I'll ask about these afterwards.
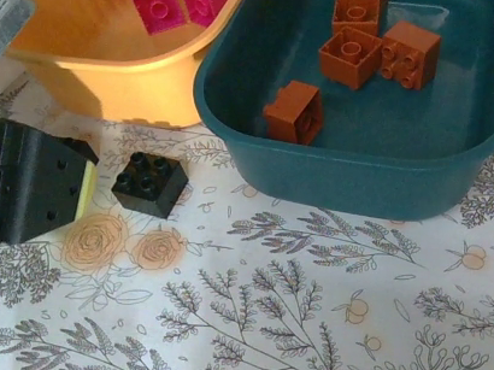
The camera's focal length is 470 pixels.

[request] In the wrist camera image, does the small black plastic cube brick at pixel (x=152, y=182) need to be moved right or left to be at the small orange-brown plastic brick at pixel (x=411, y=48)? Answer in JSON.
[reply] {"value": "right"}
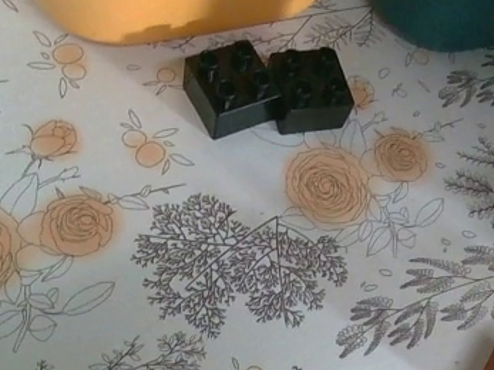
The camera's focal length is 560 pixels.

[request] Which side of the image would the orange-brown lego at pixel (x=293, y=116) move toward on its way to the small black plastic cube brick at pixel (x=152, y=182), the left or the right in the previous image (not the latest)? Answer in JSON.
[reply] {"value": "left"}
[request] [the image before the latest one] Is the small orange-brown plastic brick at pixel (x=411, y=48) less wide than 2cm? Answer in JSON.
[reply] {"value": false}
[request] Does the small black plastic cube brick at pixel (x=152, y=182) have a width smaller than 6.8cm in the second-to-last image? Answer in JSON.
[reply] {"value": true}
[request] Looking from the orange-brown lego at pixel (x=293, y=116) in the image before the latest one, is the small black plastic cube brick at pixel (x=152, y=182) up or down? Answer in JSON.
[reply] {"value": "down"}
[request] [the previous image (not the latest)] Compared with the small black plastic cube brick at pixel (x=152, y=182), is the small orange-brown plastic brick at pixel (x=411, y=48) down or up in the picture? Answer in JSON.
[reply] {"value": "up"}
